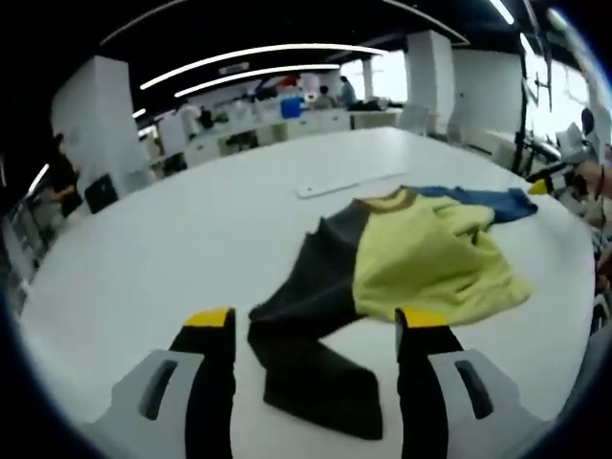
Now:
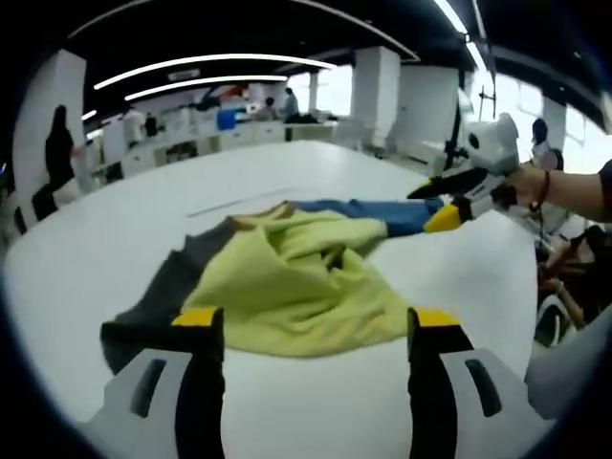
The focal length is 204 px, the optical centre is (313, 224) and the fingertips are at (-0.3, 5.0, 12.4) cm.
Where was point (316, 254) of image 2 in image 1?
[465, 233]
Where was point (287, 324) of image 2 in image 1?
[453, 295]
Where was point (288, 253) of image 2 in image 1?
[449, 231]
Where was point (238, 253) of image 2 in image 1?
[409, 231]
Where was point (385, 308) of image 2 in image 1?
[512, 279]
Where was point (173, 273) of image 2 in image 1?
[318, 255]
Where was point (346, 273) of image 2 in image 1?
[485, 250]
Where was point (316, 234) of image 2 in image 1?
[461, 216]
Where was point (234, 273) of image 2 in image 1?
[414, 250]
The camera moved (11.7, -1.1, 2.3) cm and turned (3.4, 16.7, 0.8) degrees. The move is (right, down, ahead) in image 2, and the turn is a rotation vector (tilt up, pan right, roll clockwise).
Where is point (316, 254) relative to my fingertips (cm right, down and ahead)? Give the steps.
Match in image 1: (465, 233)
Lens distortion: too large to triangulate
Estimated depth ≈ 21.2 cm
Right of the camera = (x − centre x) × depth ÷ focal length = (316 − 313) × 21.2 ÷ 204 = 0.3 cm
Down from the camera = (y − centre y) × depth ÷ focal length = (254 − 224) × 21.2 ÷ 204 = 3.1 cm
From the fingertips = (right, down, depth) − fingertips = (0.3, 3.1, 21.2) − (-0.3, 5.0, 12.4) = (0.6, -1.9, 8.8) cm
Would closing now pinch that exact spot? no
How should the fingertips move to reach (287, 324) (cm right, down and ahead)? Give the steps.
Match in image 1: (453, 295)
Lens distortion: too large to triangulate
Estimated depth ≈ 17.7 cm
Right of the camera ≈ -2.5 cm
Down from the camera ≈ 9.6 cm
From the fingertips = (right, down, depth) − fingertips = (-2.5, 9.6, 17.7) − (-0.3, 5.0, 12.4) = (-2.2, 4.6, 5.3) cm
Would closing now pinch that exact spot? no
